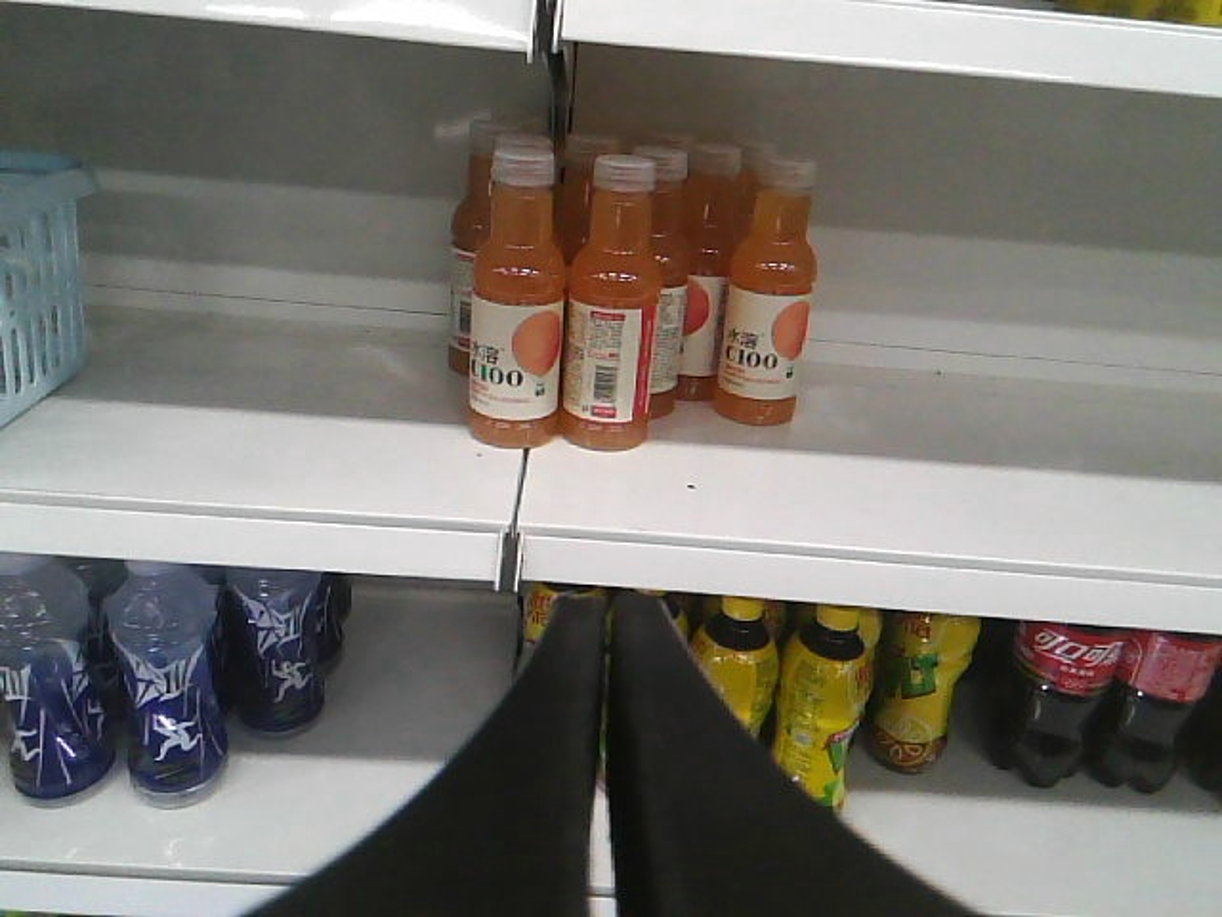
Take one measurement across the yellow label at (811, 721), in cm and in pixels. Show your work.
Real size ≈ 5.4 cm
Edges: (778, 716), (853, 729)
Size in pixels = √((853 - 778)² + (729 - 716)²) = 76 px
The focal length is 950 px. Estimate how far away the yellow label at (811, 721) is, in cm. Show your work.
Depth = focal length · real size / size in pixels = 950 · 5.4 / 76 = 67.5 cm
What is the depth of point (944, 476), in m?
0.674
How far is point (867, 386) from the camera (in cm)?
82.4
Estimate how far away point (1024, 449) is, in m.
0.731
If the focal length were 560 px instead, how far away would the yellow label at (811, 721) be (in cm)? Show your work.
Depth = focal length · real size / size in pixels = 560 · 5.4 / 76 = 39.8 cm
